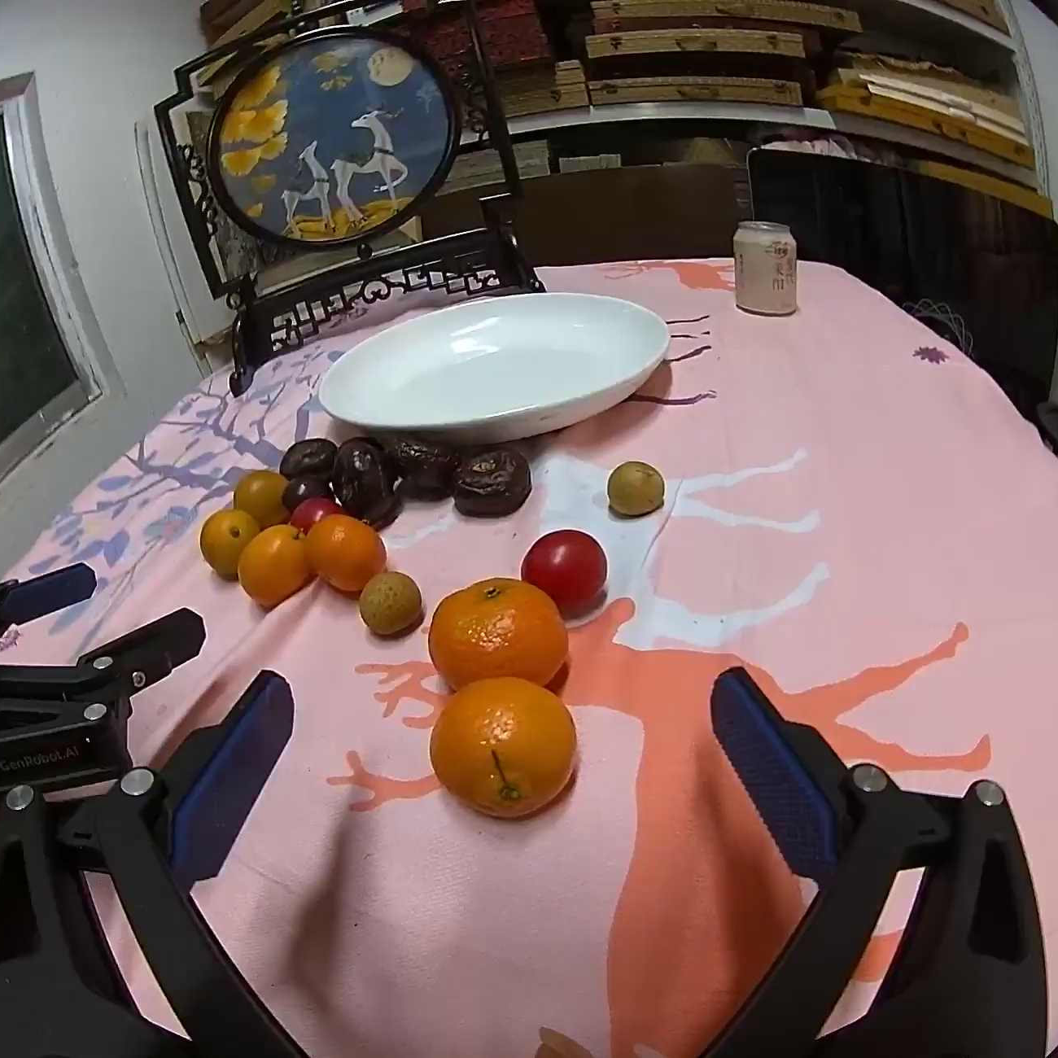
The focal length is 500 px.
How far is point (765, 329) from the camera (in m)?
0.374
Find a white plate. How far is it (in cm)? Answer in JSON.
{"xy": [518, 365], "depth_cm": 37.5}
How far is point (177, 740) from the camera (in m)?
0.169
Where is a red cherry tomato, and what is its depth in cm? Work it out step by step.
Location: (563, 563)
Edges: (537, 541), (600, 593)
Size in pixels = √((600 - 537)² + (593 - 541)²) = 82 px
Real size ≈ 3.0 cm
Depth = focal length · real size / size in pixels = 500 · 3.0 / 82 = 18.3 cm
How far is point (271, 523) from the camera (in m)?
0.266
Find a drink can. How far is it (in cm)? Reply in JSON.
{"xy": [762, 247], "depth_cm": 36.6}
